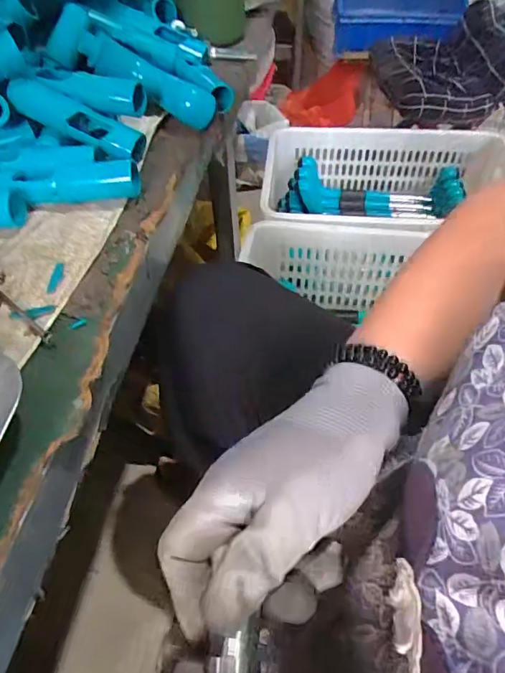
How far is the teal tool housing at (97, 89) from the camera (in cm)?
42.3
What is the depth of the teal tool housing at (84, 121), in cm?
41.2
